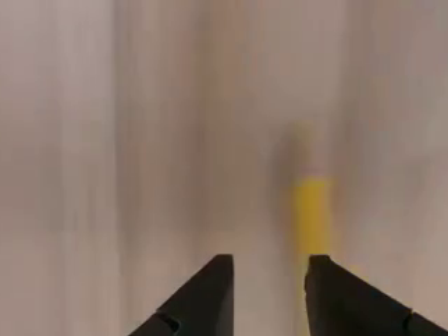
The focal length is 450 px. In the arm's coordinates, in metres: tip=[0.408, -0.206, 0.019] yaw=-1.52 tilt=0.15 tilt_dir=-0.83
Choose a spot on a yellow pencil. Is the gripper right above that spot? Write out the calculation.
Yellow pencil: at (312, 214)
Spot straight below the gripper: (262, 246)
Gap right in the picture: about 0.013 m
Gap up in the picture: about 0.009 m
Picture right, in the arm's axes = (cos(yaw), sin(yaw)) = (cos(-1.52), sin(-1.52)) = (0.051, -0.999)
Picture up, in the arm's axes = (-sin(yaw), cos(yaw)) = (0.999, 0.051)
Move = gap right * picture right + gap up * picture up = 0.013 * (0.051, -0.999) + 0.009 * (0.999, 0.051) = (0.010, -0.013) m
New position = tip + move = (0.408, -0.206) + (0.010, -0.013) = (0.418, -0.219) m
Distance to move = sqrt(0.010^2 + (-0.013)^2) = 0.016 m
Lined up (within 0.02 m)? 0.016 < 0.02, so yes
